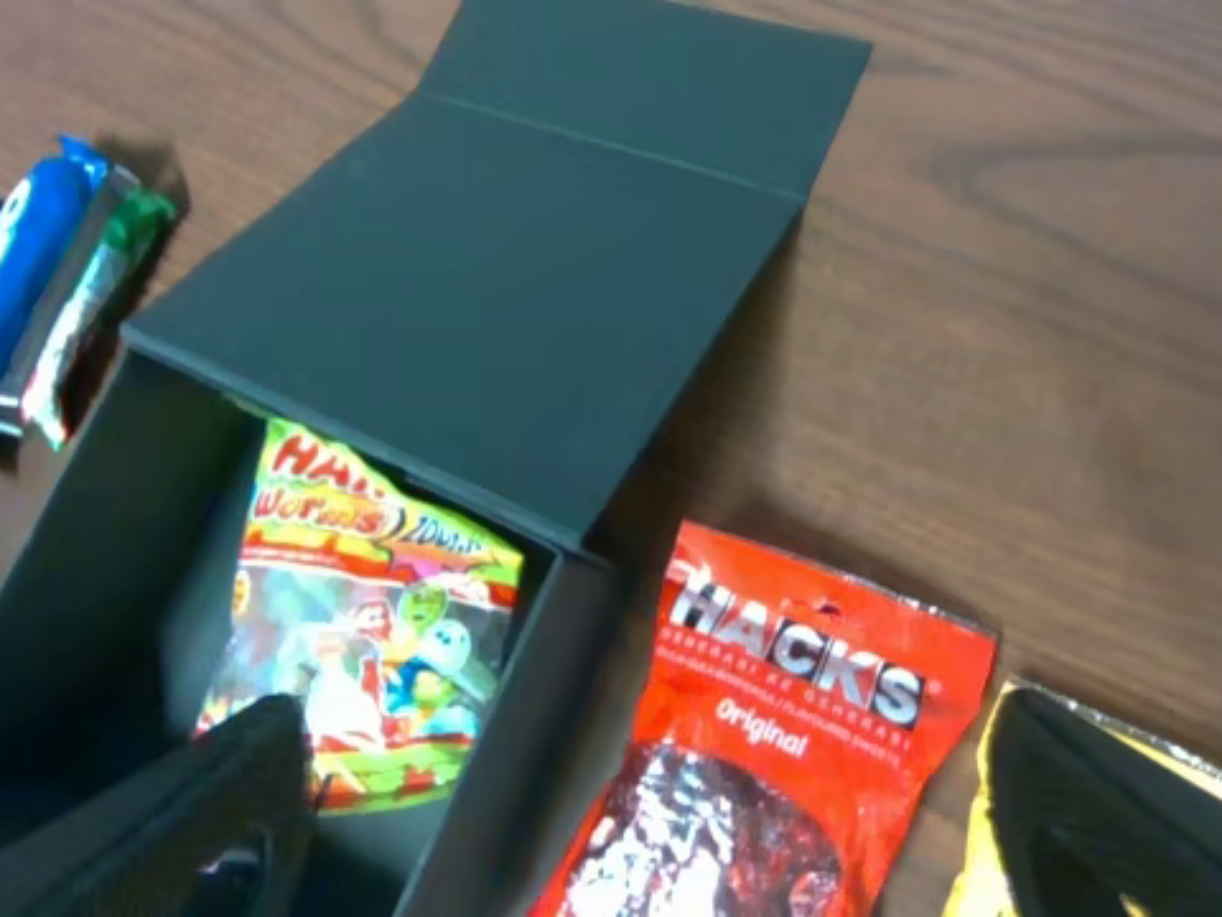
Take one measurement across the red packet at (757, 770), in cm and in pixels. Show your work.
Real size ≈ 9.4 cm
Opposite edges: (635, 722), (908, 829)
Apparent size = sqrt((908 - 635)^2 + (829 - 722)^2) = 293 px
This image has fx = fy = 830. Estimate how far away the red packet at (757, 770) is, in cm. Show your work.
Depth = focal length * real size / apparent size = 830 * 9.4 / 293 = 26.6 cm
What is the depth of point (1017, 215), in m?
0.318
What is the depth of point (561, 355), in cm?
27.6
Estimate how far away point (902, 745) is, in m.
0.266
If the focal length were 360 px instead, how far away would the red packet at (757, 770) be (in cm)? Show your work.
Depth = focal length * real size / apparent size = 360 * 9.4 / 293 = 11.5 cm
